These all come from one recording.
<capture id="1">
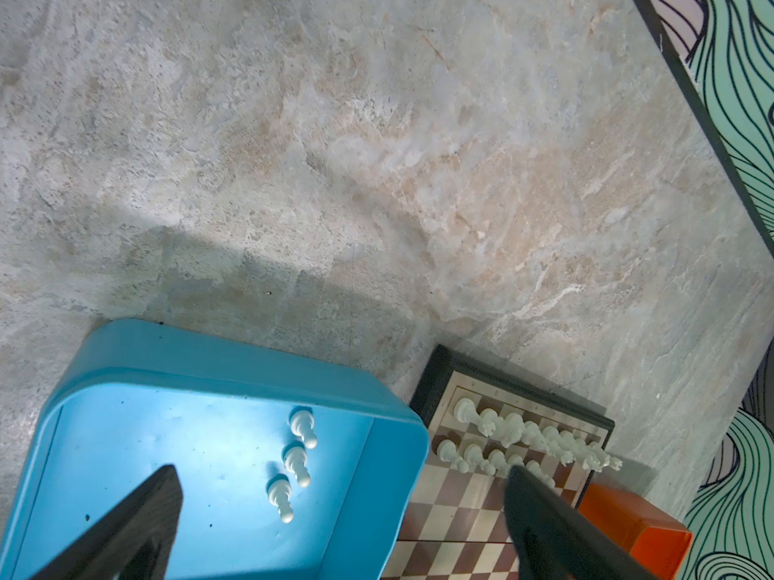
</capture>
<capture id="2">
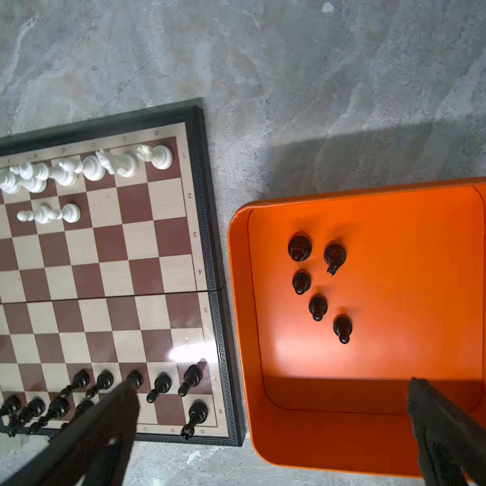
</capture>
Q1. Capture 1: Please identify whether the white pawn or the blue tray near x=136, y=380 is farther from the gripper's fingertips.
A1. the white pawn

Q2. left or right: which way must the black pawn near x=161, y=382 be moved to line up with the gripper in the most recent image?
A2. right

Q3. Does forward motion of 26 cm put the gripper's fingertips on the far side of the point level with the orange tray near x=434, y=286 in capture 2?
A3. yes

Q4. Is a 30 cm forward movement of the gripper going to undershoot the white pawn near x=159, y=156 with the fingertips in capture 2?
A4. no

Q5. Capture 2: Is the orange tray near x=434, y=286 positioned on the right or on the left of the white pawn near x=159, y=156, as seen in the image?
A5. right

